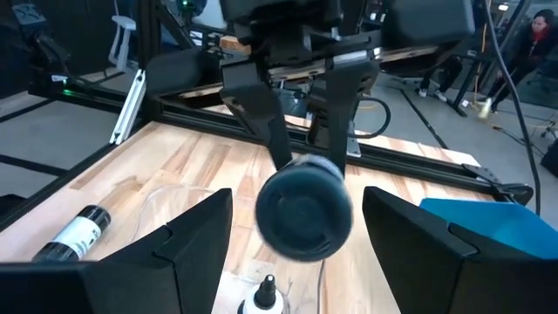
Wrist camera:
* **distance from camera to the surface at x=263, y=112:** 7 in
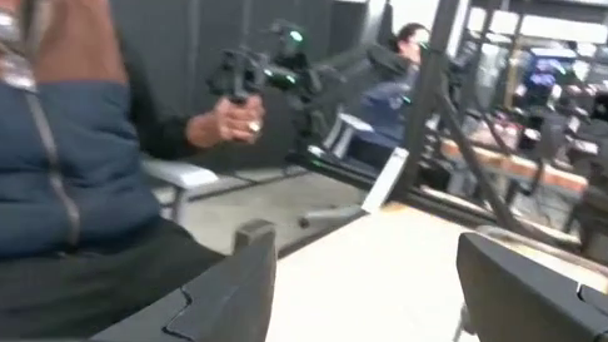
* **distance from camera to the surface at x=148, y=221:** 32 in
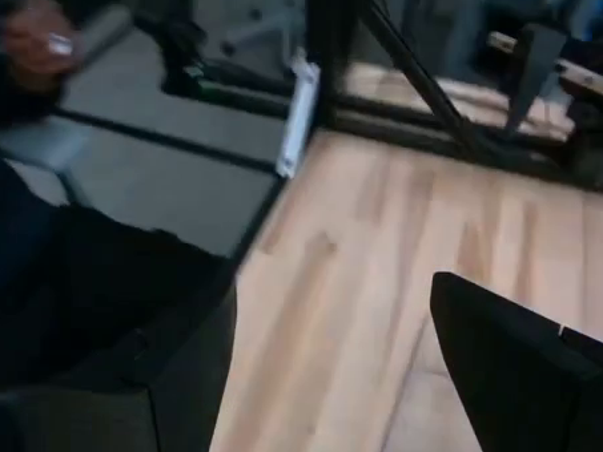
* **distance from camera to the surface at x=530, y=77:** 11 in
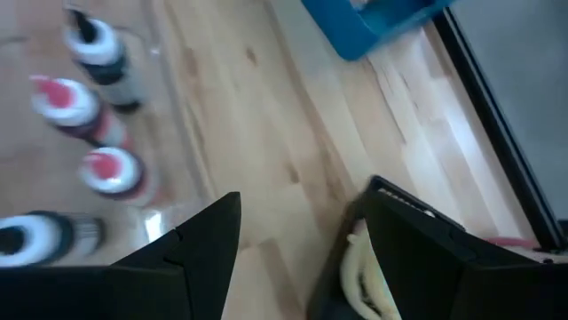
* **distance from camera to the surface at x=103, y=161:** 7 in
